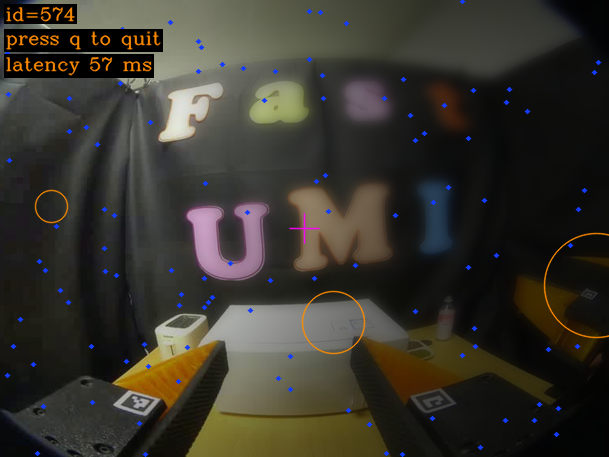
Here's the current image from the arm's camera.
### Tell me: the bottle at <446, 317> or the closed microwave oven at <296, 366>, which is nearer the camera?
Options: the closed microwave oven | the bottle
the closed microwave oven

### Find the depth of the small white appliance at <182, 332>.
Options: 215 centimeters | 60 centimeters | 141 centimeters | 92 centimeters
60 centimeters

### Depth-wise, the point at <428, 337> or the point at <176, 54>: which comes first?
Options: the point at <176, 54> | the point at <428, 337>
the point at <428, 337>

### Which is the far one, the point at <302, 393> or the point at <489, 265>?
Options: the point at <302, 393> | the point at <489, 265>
the point at <489, 265>

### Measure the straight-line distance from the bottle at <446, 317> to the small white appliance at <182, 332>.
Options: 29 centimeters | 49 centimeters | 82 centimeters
82 centimeters

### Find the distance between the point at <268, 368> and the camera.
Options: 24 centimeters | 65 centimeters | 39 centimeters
39 centimeters

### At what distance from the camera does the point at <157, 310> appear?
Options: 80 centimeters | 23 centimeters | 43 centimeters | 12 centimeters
80 centimeters

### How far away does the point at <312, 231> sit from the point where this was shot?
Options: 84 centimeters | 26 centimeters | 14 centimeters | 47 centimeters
84 centimeters

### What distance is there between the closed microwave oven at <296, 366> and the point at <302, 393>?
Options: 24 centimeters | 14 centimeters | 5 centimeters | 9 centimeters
9 centimeters

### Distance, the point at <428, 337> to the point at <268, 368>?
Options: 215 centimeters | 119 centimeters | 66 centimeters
66 centimeters

